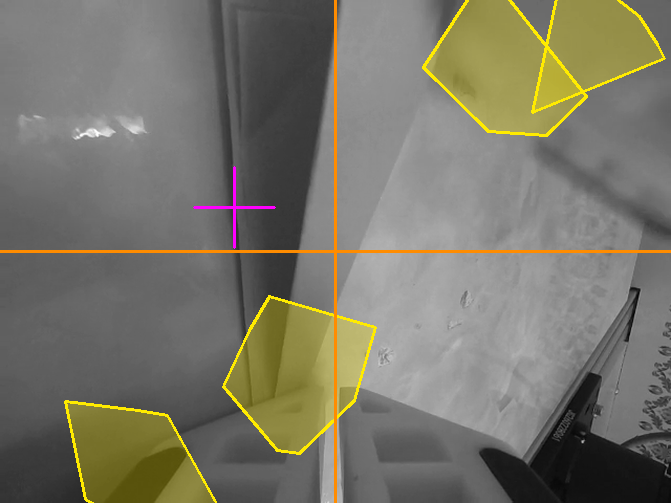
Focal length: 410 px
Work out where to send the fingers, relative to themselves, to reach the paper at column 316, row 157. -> 0.3cm to the left, 5.8cm up and 0.9cm back, gripper frame.
